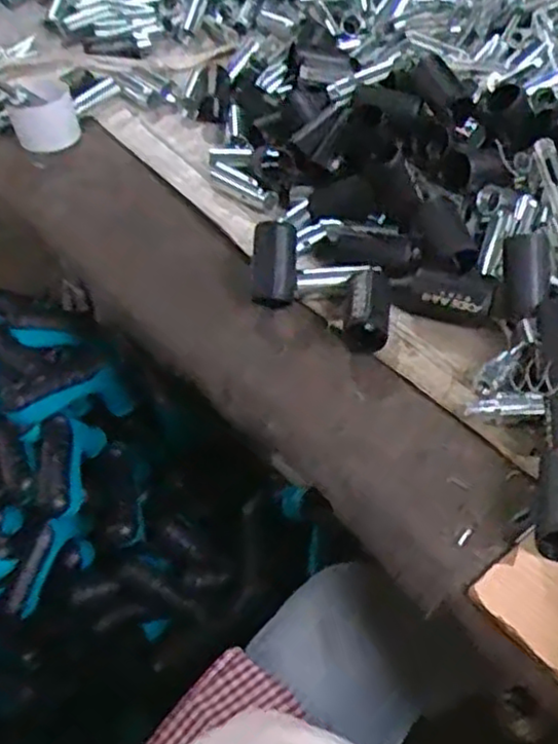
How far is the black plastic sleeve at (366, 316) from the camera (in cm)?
54.8
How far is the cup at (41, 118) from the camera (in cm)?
74.8
